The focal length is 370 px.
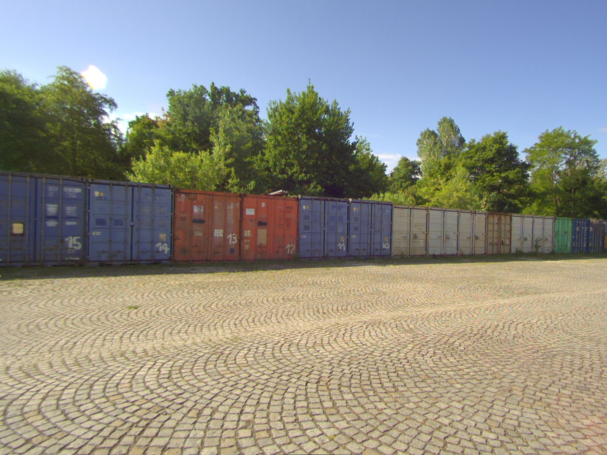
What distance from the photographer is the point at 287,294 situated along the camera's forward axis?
7998mm

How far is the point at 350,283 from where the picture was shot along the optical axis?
31.5 feet

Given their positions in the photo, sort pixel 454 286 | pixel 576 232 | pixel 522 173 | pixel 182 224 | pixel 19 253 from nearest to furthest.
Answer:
pixel 454 286, pixel 19 253, pixel 182 224, pixel 576 232, pixel 522 173

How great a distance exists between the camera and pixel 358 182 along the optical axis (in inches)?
1488

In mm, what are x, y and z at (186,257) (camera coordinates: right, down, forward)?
(-4078, 1008, 13245)

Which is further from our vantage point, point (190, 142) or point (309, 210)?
point (190, 142)

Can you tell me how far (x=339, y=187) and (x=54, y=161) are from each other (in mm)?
25918

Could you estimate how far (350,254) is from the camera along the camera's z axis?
1671cm

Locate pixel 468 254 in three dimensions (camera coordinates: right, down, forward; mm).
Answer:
(8854, 1422, 19691)

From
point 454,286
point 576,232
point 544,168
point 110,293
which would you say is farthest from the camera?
point 544,168

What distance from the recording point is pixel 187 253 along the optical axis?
13344 millimetres

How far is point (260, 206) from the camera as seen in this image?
14.6 m

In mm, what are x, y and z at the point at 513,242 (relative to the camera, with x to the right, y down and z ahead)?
(13213, 903, 23026)

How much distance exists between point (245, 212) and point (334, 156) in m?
23.7

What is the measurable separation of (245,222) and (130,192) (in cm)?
403

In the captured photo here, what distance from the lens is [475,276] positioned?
11.5 m

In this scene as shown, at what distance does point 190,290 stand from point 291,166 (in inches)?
1141

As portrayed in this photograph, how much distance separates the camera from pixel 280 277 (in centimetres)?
1009

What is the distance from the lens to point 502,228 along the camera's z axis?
22.4 m

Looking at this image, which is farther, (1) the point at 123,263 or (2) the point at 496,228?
(2) the point at 496,228

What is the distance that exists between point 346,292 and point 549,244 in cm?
2302

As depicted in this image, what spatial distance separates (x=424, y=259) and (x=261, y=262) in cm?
766

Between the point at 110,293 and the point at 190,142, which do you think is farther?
the point at 190,142
